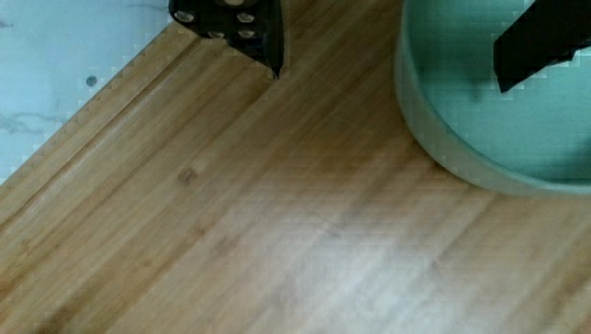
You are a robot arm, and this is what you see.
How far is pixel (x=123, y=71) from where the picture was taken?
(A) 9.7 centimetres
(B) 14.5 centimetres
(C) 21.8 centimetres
(C)
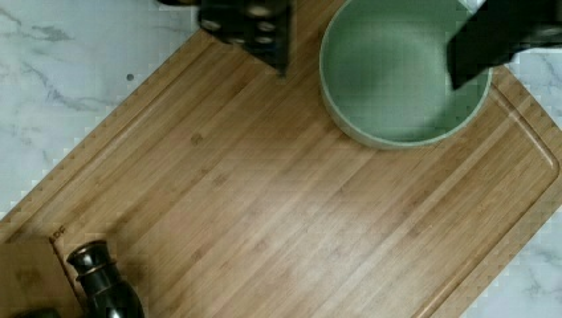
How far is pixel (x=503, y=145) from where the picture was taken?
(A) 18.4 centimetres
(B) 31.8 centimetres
(B)
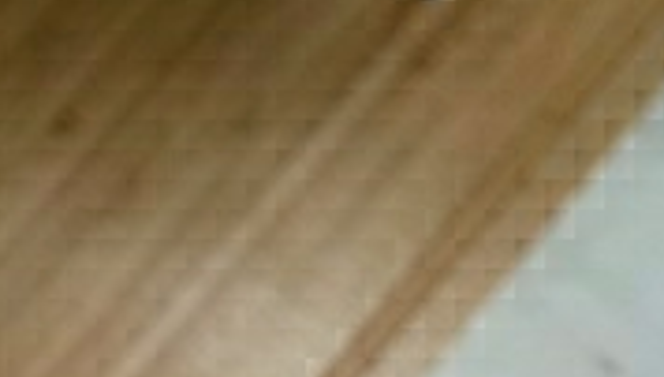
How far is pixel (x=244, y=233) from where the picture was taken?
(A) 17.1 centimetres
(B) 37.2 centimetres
(B)
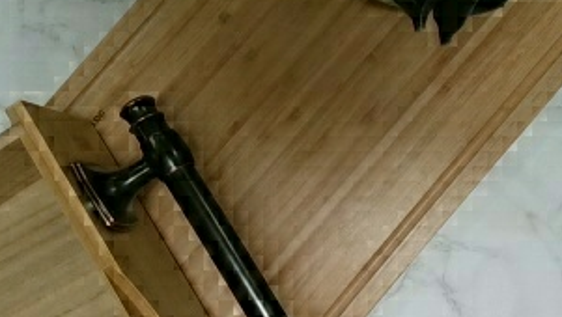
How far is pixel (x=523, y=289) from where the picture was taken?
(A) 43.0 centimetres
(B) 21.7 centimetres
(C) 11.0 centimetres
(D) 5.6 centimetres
(A)
